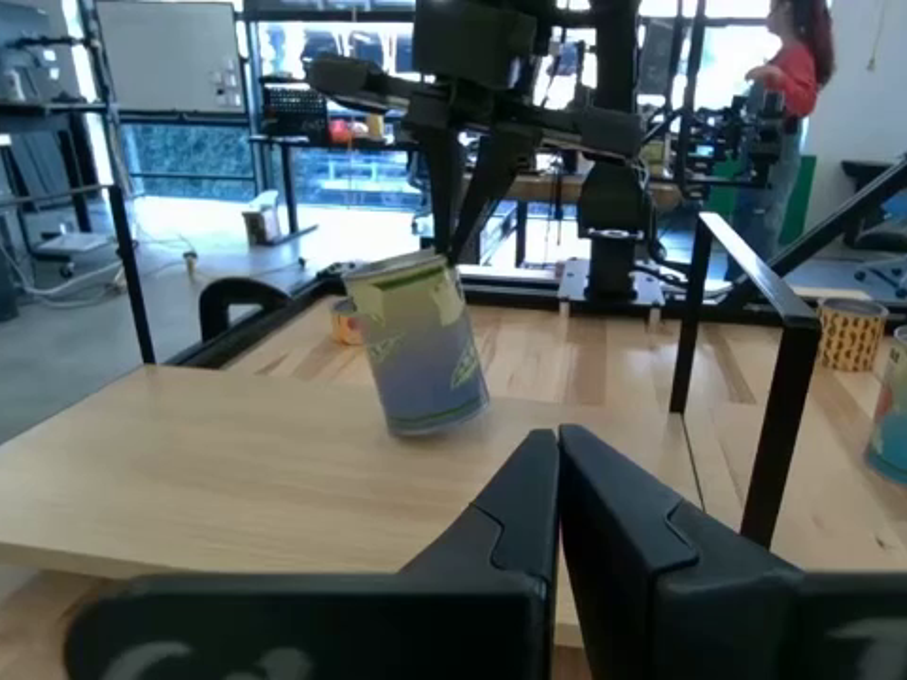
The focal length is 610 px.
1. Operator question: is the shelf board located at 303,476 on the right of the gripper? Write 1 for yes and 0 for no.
0
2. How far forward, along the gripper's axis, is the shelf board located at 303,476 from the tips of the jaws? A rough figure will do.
Around 194 mm forward.
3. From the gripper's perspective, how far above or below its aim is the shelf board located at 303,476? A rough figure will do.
Around 126 mm down, I think.
